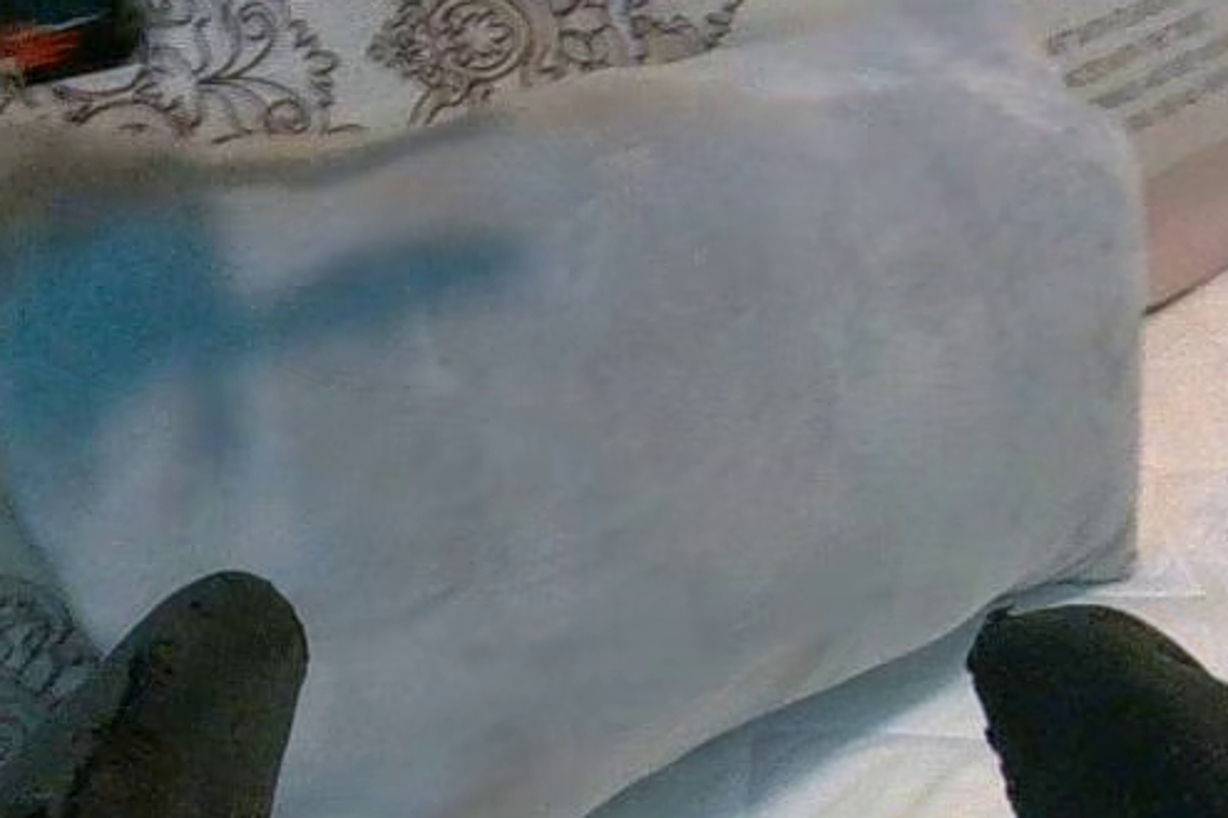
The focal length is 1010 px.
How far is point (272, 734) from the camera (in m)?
0.091
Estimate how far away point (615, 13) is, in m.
0.384
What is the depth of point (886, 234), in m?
0.300
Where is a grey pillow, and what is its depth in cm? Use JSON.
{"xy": [627, 404], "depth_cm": 27.1}
